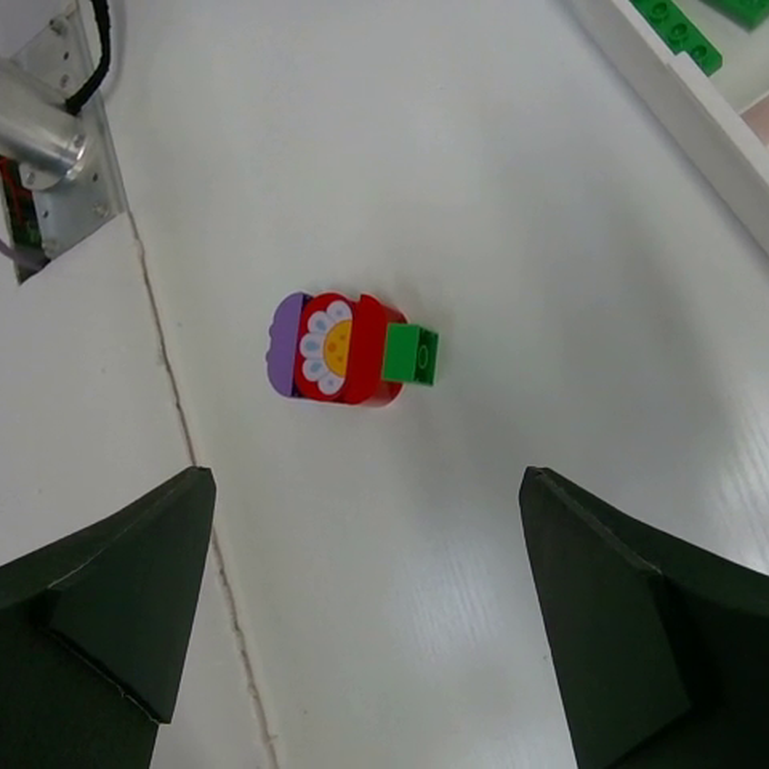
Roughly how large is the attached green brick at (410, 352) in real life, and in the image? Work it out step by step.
True size ≈ 3.0 cm
Edges: (408, 381), (413, 325)
Size in the image = √((413 - 408)² + (381 - 325)²) = 56 px
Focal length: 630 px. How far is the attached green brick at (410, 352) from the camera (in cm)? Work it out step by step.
Distance from the camera = focal length · true size / size in the image = 630 · 3.0 / 56 = 33.8 cm
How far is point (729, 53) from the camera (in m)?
0.31
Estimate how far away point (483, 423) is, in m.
0.35
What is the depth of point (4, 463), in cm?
52.1
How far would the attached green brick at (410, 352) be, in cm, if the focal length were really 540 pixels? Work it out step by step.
Distance from the camera = focal length · true size / size in the image = 540 · 3.0 / 56 = 28.9 cm
